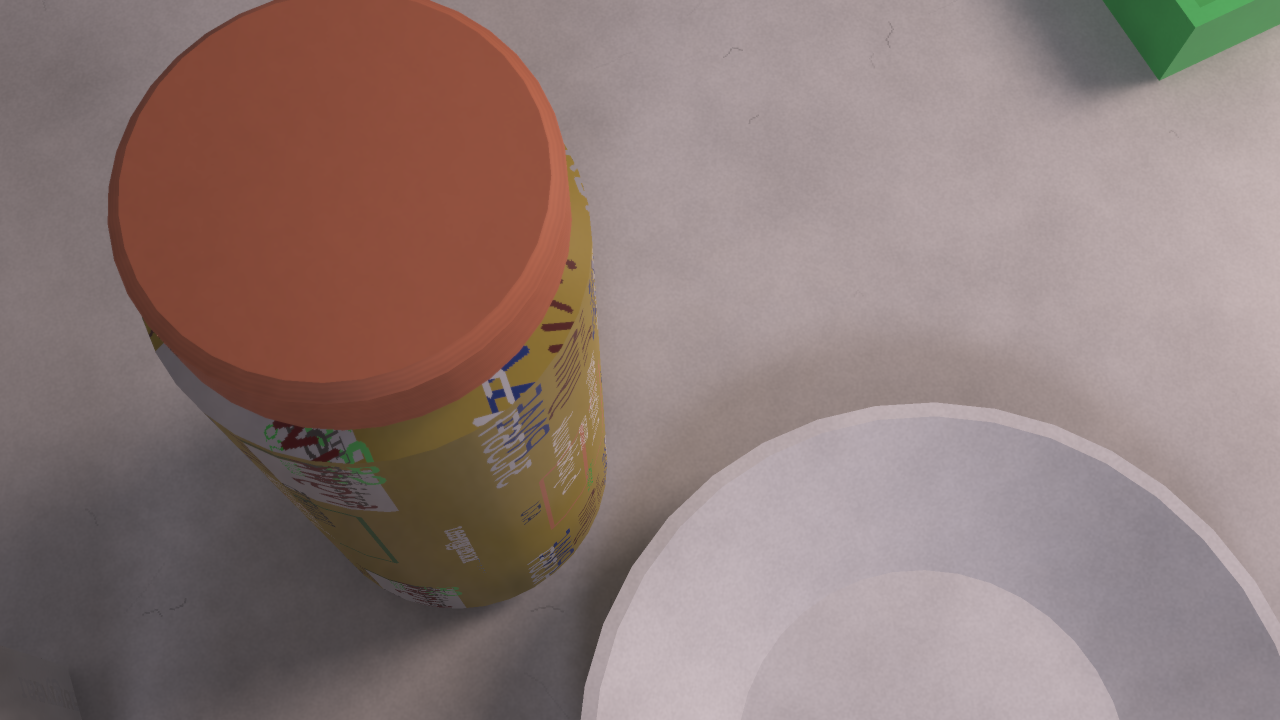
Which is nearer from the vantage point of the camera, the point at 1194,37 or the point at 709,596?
the point at 709,596

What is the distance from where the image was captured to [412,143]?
176 millimetres

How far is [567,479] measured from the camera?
0.805 feet

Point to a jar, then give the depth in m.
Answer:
[377,285], 0.170 m

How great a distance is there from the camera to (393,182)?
0.175 meters

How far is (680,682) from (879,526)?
0.053 metres

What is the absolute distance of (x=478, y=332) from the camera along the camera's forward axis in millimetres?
169

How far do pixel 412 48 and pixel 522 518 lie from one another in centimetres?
9.0

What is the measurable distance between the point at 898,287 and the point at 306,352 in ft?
0.611

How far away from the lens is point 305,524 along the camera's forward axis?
0.306m

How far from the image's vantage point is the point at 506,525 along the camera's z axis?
0.780 ft

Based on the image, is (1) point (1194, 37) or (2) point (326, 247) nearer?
(2) point (326, 247)

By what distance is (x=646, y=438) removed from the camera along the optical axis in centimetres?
31.3

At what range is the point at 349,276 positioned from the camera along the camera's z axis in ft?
0.559

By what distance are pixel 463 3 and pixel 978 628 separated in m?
0.191

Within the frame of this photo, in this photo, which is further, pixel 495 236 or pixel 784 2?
pixel 784 2

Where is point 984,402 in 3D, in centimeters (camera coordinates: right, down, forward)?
(7.7, 0.9, 31.6)

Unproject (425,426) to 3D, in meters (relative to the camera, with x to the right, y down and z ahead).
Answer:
(-0.028, 0.009, 0.183)
